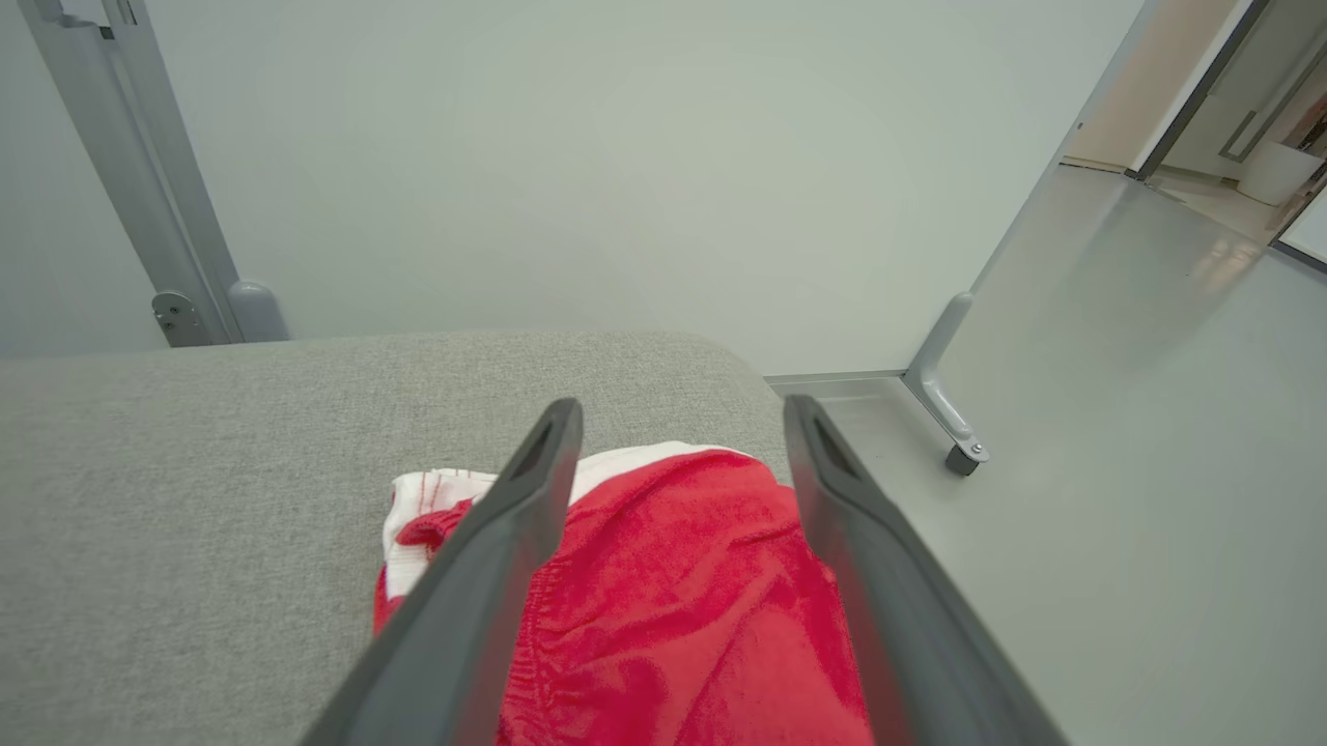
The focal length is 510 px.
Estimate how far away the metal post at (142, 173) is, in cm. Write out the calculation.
Actual span ≈ 8.4 cm
Opposite edges: (106, 190), (194, 151)
Span in the image = √((194 − 106)² + (190 − 151)²) = 96 px
Depth = focal length × actual span ÷ span in the image = 510 × 8.4 ÷ 96 = 44.6 cm
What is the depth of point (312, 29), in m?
0.40
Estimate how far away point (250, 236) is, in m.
0.49
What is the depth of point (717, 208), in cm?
61.8
